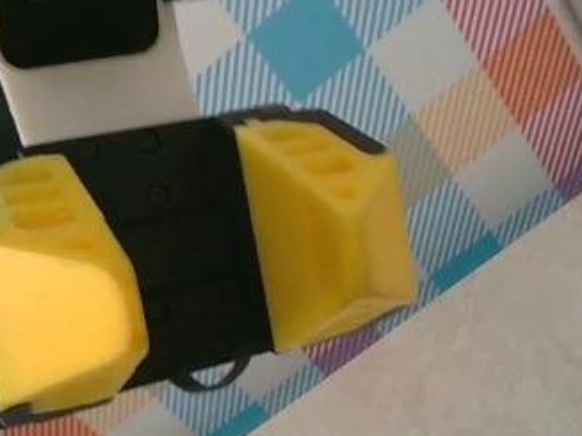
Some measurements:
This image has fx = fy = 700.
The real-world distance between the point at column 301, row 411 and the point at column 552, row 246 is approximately 31.4 cm.
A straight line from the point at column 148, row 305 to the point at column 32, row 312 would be 7.3 cm long.
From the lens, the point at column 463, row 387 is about 64.0 cm away.
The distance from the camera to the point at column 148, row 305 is 18.2 cm.
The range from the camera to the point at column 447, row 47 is 74.0 cm.
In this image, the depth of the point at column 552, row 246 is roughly 71.5 cm.
